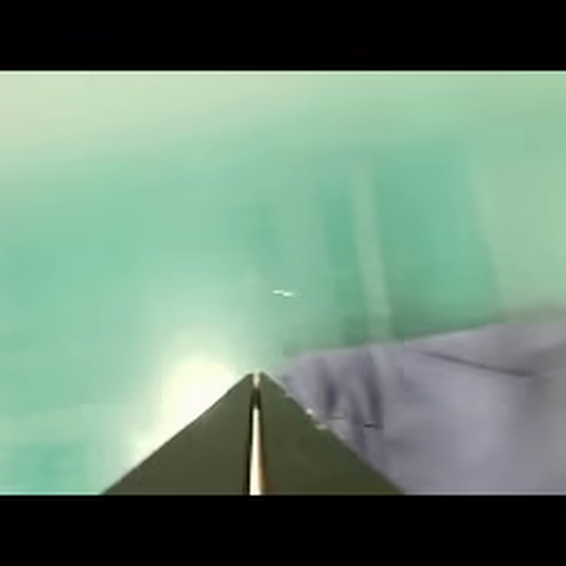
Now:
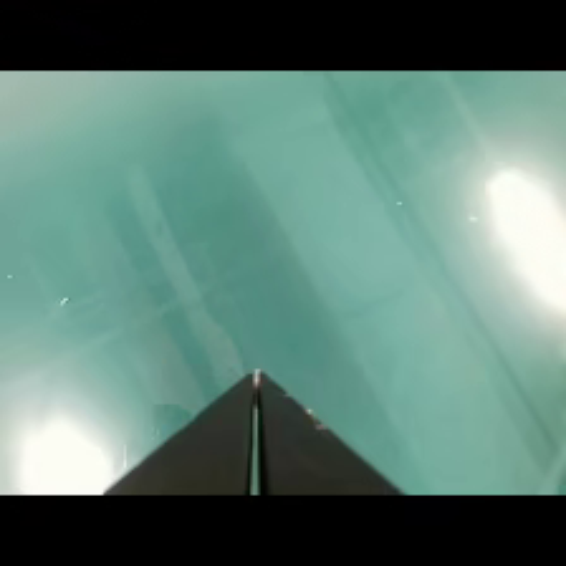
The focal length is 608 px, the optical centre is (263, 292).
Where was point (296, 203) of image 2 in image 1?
out of view
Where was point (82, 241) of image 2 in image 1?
[421, 261]
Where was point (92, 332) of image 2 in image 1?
[407, 352]
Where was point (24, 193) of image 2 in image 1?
[378, 200]
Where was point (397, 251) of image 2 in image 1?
out of view
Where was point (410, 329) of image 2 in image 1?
out of view
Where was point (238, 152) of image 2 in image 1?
out of view
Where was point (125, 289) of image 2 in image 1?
[450, 321]
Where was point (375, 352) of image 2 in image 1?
out of view
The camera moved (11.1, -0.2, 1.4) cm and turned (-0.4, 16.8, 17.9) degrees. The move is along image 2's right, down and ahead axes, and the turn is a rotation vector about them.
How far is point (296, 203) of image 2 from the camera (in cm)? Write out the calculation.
In image 1: out of view, so can't triangulate
Estimated depth ≈ 50.1 cm
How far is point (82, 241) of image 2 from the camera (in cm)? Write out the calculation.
In image 1: (421, 261)
Lens distortion: small
Corrected for the turn = (421, 261) rotated by (0.4, -16.8, -17.9) degrees = (225, 239)
Shift in x = 225 - 82 = 143 px
Pixels from centre = 225 - 263 = -38 px
Depth = (focal length · move right - pixels from centre · move ahead) / shift = (608 · 11.1 - (-38) · 1.4) / 143 = (6748.8 - (-53.2)) / 143 = 6802 / 143 = 47.6 cm
